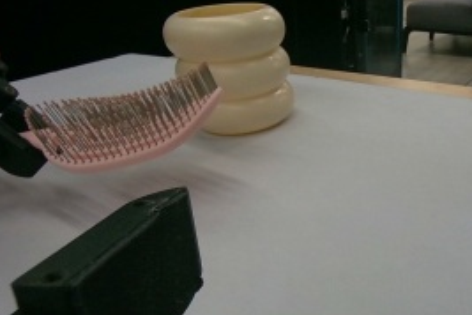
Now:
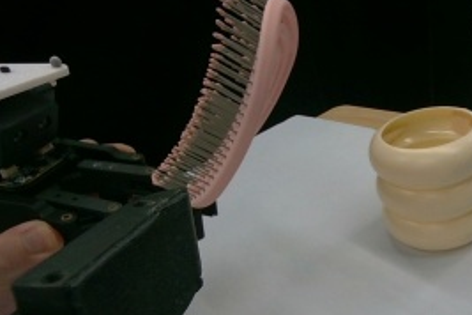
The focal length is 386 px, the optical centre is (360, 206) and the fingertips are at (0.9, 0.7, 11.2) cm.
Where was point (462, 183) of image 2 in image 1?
[254, 58]
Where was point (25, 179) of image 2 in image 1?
out of view
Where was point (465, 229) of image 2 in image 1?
[266, 111]
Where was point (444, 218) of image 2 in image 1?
[243, 96]
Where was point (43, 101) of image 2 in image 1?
out of view
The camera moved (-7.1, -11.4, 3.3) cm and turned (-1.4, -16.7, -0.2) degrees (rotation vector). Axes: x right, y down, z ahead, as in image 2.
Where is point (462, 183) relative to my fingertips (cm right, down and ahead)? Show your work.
In image 1: (254, 58)
Lens distortion: small
With the camera's turn undone = (254, 58) rotated by (1.4, 16.7, 0.2) degrees = (369, 52)
Disparity in y = 52 - 183 = -131 px
Pixels from centre = 52 - 206 = -154 px
Depth = (focal length * move down - pixels from centre * move ahead) / disparity = (386 * (-11.4) - (-154) * 3.3) / (-131) = (-4400.4 - (-508.2)) / (-131) = -3892.2 / (-131) = 29.7 cm
Right of the camera = (x - centre x) * depth / focal length = (462 - 360) * 29.7 / 386 = 7.8 cm
Down from the camera = (y - centre y) * depth / focal length = (183 - 206) * 29.7 / 386 = -1.8 cm
From the fingertips = (right, down, depth) - fingertips = (7.8, -1.8, 29.7) - (0.9, 0.7, 11.2) = (6.9, -2.5, 18.5) cm
Between the fingers? no
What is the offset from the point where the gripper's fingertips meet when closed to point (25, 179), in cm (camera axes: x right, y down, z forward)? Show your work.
In image 1: out of view, so can't triangulate
Estimated depth ≈ 21.8 cm
Right of the camera ≈ -19.1 cm
Down from the camera ≈ -1.5 cm
From the fingertips = (right, down, depth) - fingertips = (-19.1, -1.5, 21.8) - (0.9, 0.7, 11.2) = (-20.0, -2.2, 10.6) cm
Between the fingers? no
